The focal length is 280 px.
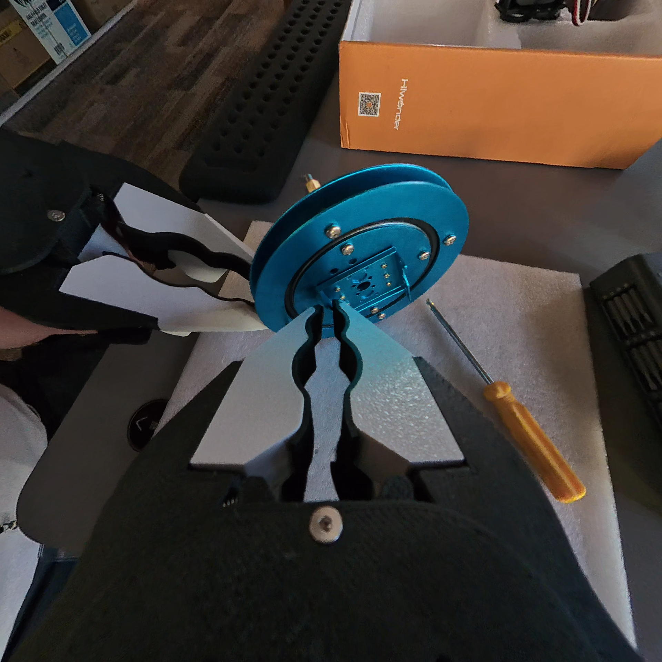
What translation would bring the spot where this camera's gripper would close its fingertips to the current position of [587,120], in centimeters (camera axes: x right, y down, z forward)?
(22.2, -16.8, 8.6)

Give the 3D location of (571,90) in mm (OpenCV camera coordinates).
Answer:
(193, -193, 223)

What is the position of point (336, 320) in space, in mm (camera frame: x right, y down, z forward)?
(2, -5, 126)

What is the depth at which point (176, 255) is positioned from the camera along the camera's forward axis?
0.175 meters

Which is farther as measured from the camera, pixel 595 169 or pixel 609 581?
pixel 595 169

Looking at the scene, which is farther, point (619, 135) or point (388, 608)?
point (619, 135)

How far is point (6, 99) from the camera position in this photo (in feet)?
5.289

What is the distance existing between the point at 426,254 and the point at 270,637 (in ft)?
0.489

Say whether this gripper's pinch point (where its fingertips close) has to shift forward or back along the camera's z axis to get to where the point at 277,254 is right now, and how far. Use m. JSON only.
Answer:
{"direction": "back", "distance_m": 0.038}

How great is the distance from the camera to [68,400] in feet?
1.047

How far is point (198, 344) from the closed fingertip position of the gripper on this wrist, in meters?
0.115

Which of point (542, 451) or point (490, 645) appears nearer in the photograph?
point (490, 645)

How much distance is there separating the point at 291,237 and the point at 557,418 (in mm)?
201

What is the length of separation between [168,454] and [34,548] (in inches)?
12.64

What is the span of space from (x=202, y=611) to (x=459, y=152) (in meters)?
0.361

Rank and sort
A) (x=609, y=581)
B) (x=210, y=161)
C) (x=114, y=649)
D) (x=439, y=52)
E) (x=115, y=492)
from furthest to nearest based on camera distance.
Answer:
1. (x=210, y=161)
2. (x=439, y=52)
3. (x=609, y=581)
4. (x=115, y=492)
5. (x=114, y=649)

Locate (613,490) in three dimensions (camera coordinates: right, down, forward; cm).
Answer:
(16.8, 9.5, 16.6)

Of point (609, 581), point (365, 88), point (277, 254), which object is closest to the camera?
point (277, 254)

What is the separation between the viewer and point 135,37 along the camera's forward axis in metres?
1.953

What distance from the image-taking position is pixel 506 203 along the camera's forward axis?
0.261 meters

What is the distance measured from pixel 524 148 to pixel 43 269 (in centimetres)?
37.8

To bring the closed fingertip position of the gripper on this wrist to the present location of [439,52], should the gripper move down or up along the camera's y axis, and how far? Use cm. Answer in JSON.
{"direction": "up", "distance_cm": 20.1}

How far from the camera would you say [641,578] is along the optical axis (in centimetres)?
14.8

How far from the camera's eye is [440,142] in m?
0.276

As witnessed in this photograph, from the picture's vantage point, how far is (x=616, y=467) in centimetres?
17.0

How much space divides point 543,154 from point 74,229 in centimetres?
38.1

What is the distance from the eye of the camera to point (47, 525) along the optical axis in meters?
0.166
